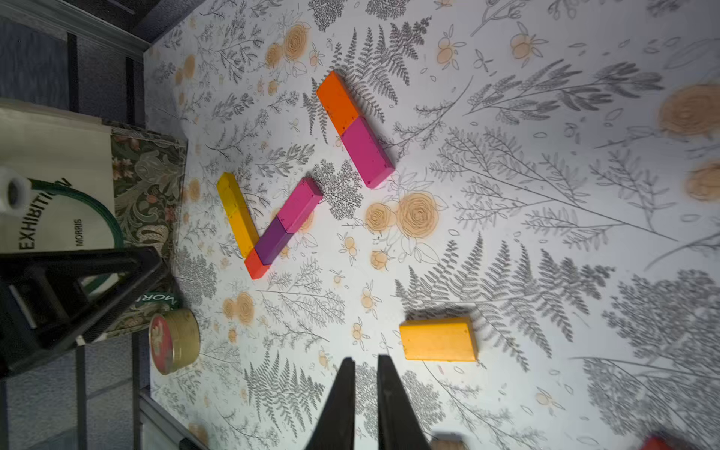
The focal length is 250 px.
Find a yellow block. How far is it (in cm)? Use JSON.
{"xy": [438, 339], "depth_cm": 21.2}
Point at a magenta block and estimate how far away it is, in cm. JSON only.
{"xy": [373, 164], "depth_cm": 23.9}
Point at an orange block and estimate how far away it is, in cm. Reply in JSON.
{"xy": [336, 99], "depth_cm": 26.2}
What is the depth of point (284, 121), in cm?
32.4
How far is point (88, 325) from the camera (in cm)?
17.1
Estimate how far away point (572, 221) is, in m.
0.175
